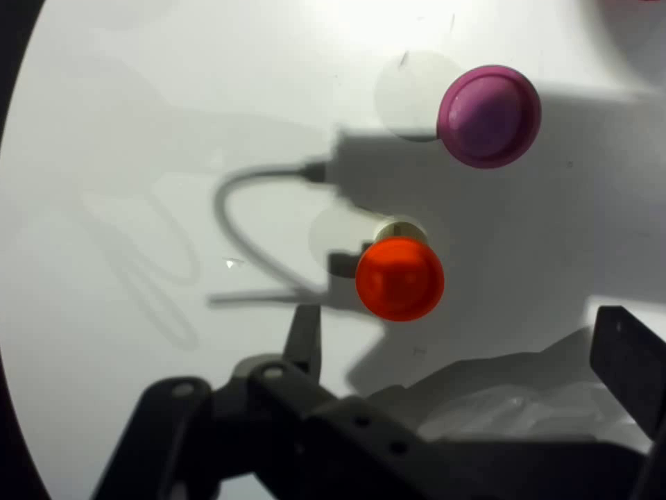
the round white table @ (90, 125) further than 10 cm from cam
yes
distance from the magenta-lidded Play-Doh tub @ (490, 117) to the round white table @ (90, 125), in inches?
Roughly 10.1 in.
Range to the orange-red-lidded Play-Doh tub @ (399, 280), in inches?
Its depth is about 11.7 in.
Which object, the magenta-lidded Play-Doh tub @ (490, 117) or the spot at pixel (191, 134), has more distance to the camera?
The spot at pixel (191, 134) is further away.
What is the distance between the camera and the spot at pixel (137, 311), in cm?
I'd say 38.9 cm.
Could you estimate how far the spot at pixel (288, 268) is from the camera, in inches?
14.1 in or so.
